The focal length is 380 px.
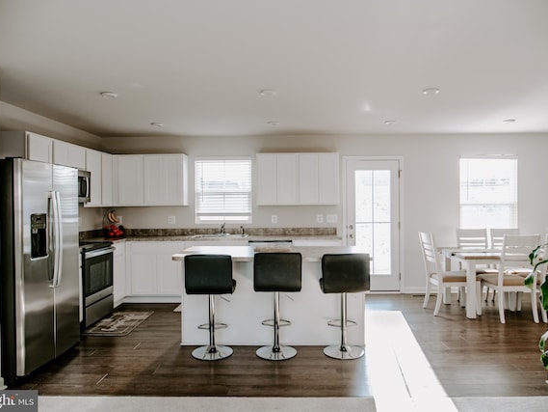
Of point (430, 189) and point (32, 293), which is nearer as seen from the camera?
point (32, 293)

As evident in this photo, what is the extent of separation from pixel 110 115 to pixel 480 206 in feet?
18.2

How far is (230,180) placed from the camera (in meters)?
6.19

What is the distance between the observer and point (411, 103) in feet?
13.8

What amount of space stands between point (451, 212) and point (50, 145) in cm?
560

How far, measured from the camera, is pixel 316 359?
11.2 ft

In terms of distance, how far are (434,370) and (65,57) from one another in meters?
3.82

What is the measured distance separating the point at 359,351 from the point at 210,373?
4.50 ft

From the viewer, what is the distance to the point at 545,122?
514cm

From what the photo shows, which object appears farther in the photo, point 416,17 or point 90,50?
point 90,50

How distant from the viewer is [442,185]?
19.8 feet

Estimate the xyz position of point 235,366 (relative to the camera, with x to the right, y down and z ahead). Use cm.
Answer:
(-33, 137, 331)

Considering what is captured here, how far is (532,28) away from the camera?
242cm

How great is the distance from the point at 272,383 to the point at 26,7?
2.96 metres

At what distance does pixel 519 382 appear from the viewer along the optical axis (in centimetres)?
295

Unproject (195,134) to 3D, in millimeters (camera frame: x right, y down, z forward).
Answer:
(-1225, -1107, 5994)

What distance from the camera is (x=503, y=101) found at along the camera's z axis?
13.6 feet

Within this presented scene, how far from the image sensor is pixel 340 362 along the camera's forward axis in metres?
3.36

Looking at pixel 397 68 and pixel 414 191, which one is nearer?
pixel 397 68

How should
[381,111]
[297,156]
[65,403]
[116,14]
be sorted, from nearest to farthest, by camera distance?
[116,14]
[65,403]
[381,111]
[297,156]

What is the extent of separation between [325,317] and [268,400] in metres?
1.21

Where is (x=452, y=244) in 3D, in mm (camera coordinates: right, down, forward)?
(2812, 608, 6032)

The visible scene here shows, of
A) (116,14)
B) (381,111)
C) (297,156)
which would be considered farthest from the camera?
(297,156)
